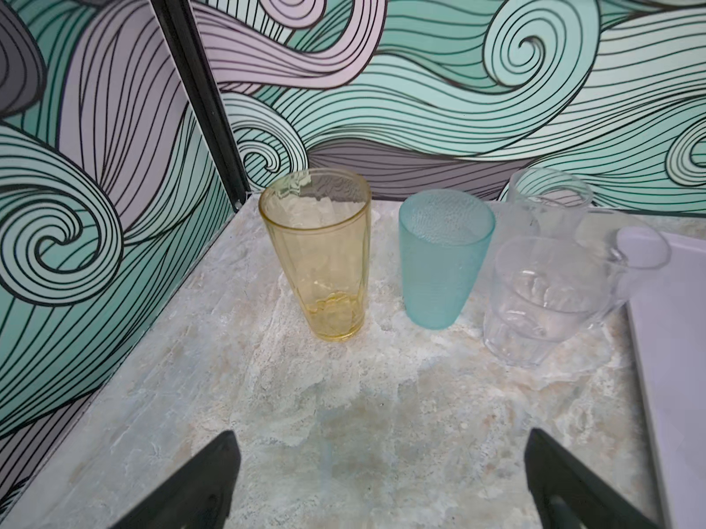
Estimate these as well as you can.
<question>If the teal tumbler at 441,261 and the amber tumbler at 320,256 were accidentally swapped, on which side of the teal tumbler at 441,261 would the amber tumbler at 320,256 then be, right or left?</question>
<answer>Right</answer>
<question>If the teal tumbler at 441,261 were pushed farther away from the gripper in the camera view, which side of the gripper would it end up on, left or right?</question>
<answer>Right</answer>
